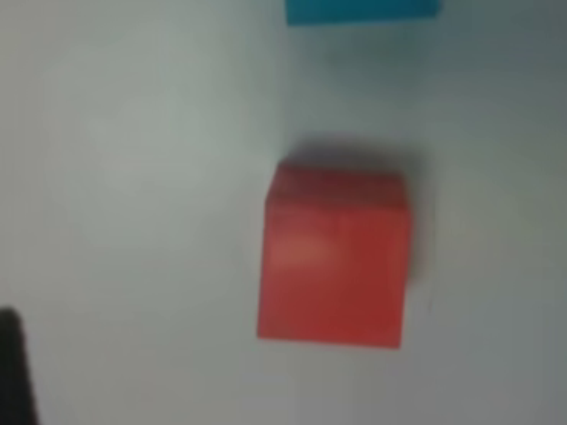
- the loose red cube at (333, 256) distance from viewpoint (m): 0.25
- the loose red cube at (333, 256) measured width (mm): 40
